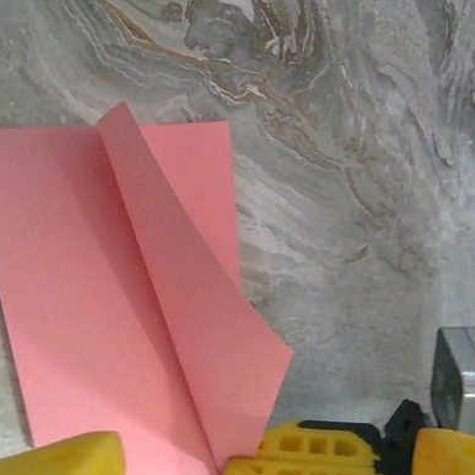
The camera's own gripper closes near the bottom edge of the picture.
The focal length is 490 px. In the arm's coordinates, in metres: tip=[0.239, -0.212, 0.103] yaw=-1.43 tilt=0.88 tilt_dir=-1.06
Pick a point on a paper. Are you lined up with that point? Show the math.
Paper: pixel (140, 342)
Where the gripper would land, going straight down: (53, 356)
Offset right in the image ≈ 0.031 m
Offset up in the image ≈ -0.002 m
Image right, in the arm's axes = (cos(yaw), sin(yaw)) = (cos(-1.43), sin(-1.43)) = (0.140, -0.990)
Image up, in the arm's axes = (-sin(yaw), cos(yaw)) = (0.990, 0.140)
Move = offset right × image right + offset up × image up = 0.031 × (0.140, -0.990) + (-0.002) × (0.990, 0.140) = (0.002, -0.031) m
New position = tip + move = (0.239, -0.212) + (0.002, -0.031) = (0.241, -0.243) m
Length of the move = √(0.002² + (-0.031)²) = 0.031 m
Lined up (within 0.02 m)? 0.031 ≥ 0.02, so no
